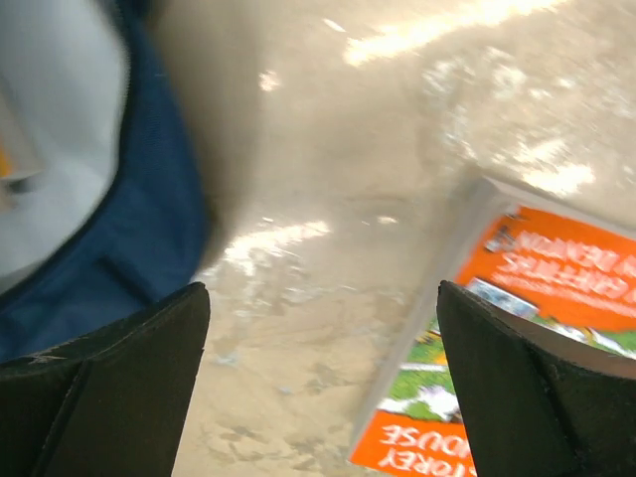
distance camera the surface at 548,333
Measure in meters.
~0.092 m
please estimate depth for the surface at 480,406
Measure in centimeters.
~10.7 cm
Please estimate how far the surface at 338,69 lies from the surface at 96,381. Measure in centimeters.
~18.3 cm
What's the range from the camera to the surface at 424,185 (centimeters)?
~21.7 cm
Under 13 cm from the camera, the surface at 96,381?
yes
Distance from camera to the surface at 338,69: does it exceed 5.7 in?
yes
